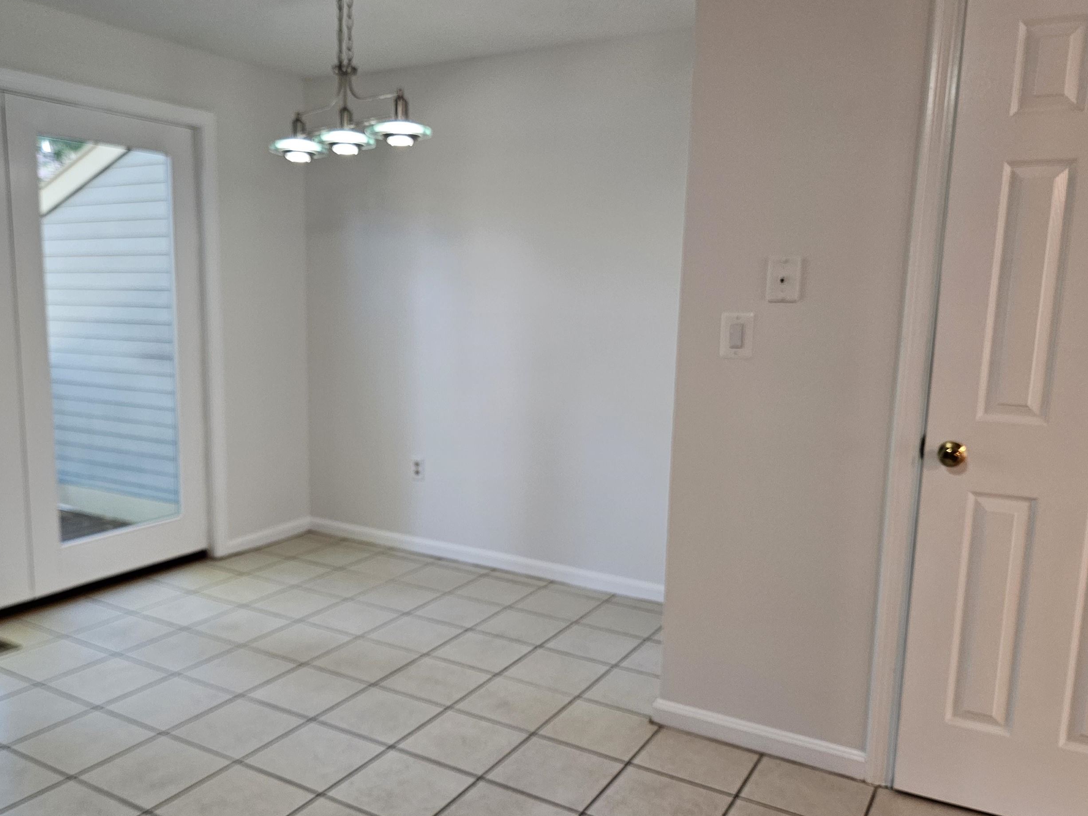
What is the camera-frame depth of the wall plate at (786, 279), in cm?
243.3
